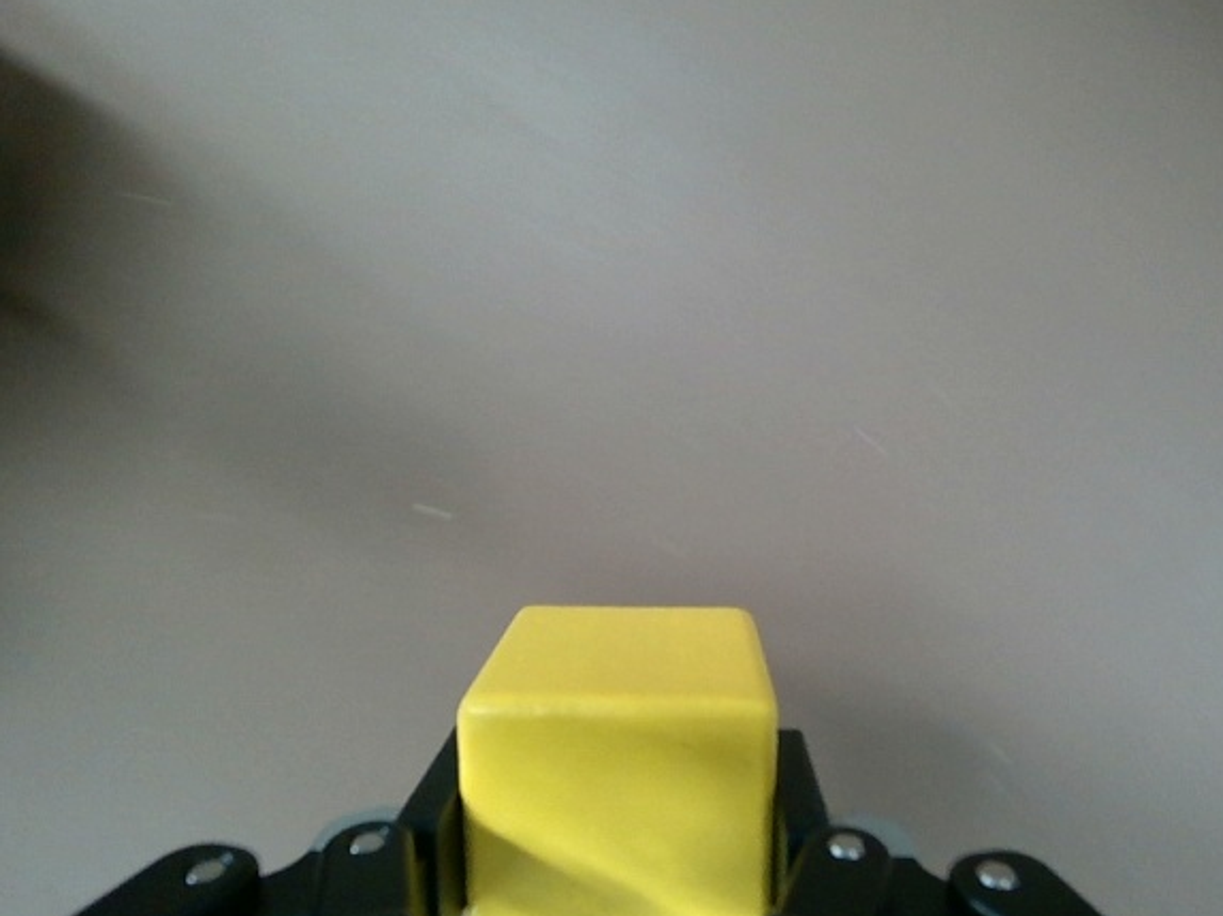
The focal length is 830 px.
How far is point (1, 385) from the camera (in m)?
0.37
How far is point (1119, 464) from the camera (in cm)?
33.0
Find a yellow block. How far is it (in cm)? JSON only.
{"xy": [613, 727], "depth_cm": 12.3}
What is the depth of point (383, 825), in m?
0.12
